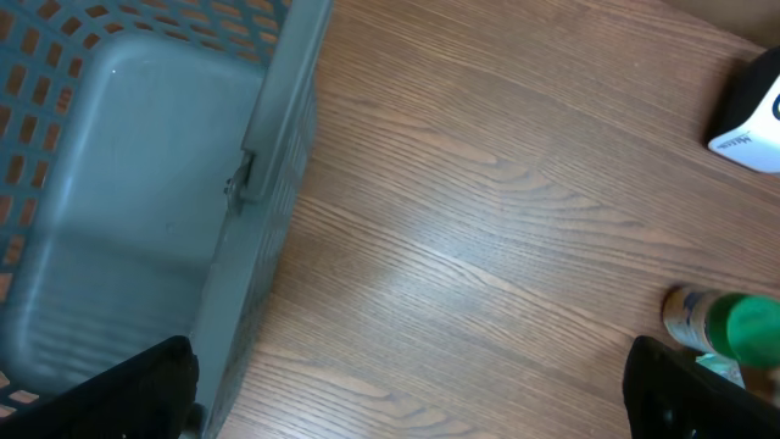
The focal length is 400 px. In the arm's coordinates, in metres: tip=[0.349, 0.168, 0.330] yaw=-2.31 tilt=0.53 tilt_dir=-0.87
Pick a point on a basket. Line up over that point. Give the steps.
Basket: at (159, 101)
Going straight down, the gripper lands at: (367, 271)
Gap right in the image ≈ -0.218 m
Gap up in the image ≈ 0.175 m
Image right, in the arm's axes = (cos(yaw), sin(yaw)) = (cos(-2.31), sin(-2.31)) = (-0.674, -0.739)
Image up, in the arm's axes = (-sin(yaw), cos(yaw)) = (0.739, -0.674)
Move = gap right × image right + gap up × image up = -0.218 × (-0.674, -0.739) + 0.175 × (0.739, -0.674) = (0.276, 0.043) m
Goal = tip + move = (0.349, 0.168) + (0.276, 0.043) = (0.625, 0.211) m
Distance to move = √(0.276² + 0.043²) = 0.279 m
Lined up to begin with (within 0.02 m)? 0.279 ≥ 0.02, so no
